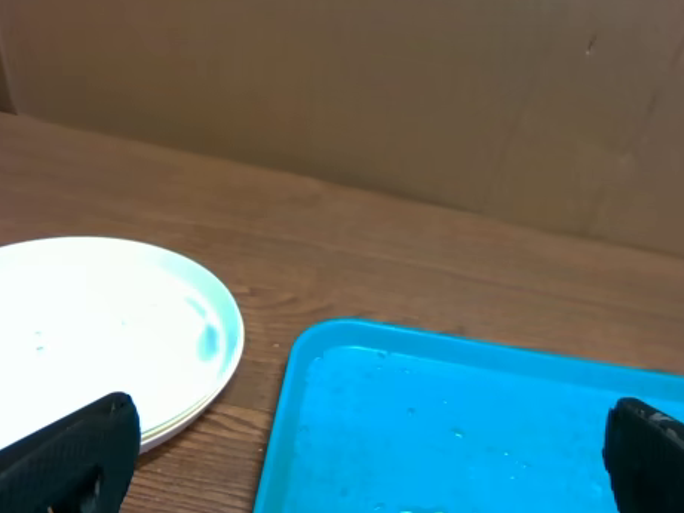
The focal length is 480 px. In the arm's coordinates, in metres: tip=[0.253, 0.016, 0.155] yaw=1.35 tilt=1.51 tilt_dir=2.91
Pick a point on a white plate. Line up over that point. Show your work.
White plate: pixel (52, 322)
Spot straight below the gripper: below the picture
Error right in the picture: about -0.174 m
Error up in the picture: about 0.173 m
Picture right, in the arm's axes = (cos(yaw), sin(yaw)) = (cos(1.35), sin(1.35)) = (0.219, 0.976)
Picture up, in the arm's axes = (-sin(yaw), cos(yaw)) = (-0.976, 0.219)
Move = error right * picture right + error up * picture up = -0.174 * (0.219, 0.976) + 0.173 * (-0.976, 0.219) = (-0.207, -0.132) m
New position = tip + move = (0.253, 0.016) + (-0.207, -0.132) = (0.046, -0.116) m
Distance to move = sqrt((-0.207)^2 + (-0.132)^2) = 0.246 m
Lined up to begin with (within 0.02 m)? 0.246 >= 0.02, so no
